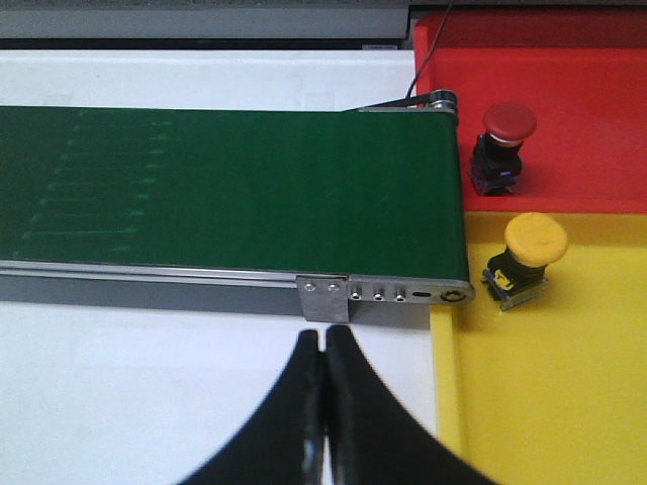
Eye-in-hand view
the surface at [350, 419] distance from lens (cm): 8
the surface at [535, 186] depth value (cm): 44
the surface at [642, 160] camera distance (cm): 44
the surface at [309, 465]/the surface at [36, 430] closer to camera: surface at [309, 465]
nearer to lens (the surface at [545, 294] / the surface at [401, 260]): surface at [401, 260]
